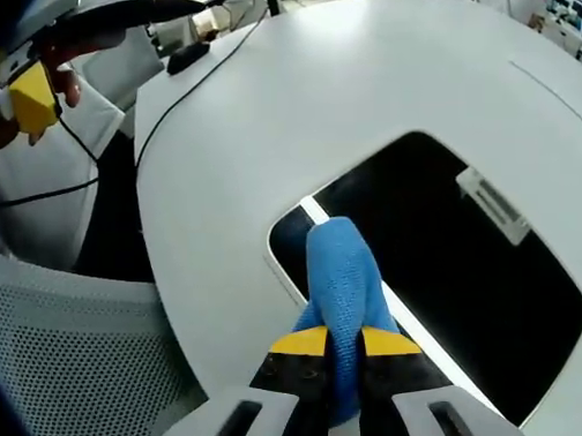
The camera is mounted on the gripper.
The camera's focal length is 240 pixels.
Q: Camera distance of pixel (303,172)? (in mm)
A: Approx. 187 mm.
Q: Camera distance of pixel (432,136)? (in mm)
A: Approx. 172 mm.
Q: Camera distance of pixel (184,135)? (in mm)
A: Approx. 256 mm.
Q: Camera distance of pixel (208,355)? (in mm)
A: Approx. 141 mm.
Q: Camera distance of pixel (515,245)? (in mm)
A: Approx. 116 mm.
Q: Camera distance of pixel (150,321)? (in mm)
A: Approx. 159 mm.
